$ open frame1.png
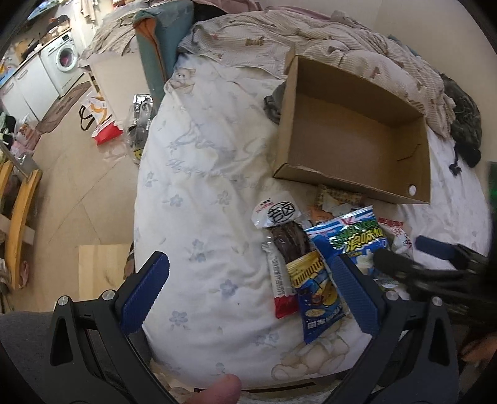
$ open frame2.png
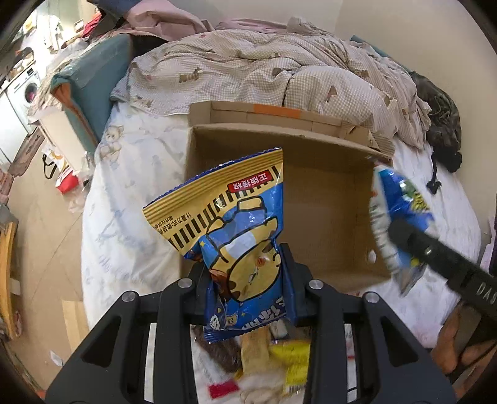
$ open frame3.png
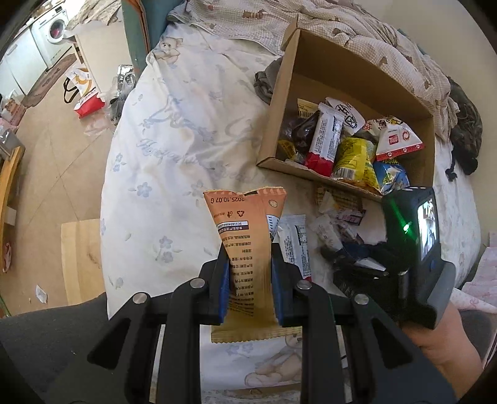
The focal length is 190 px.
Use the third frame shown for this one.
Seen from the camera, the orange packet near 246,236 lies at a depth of 4.1 in.
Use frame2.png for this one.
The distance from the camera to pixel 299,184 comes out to 11.9 in.
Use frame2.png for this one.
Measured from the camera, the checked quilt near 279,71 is 17.1 in away.
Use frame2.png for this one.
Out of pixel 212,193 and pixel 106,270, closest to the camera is pixel 212,193.
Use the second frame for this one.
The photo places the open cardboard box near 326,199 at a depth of 12.1 in.
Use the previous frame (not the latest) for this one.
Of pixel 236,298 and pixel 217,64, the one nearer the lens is pixel 236,298.
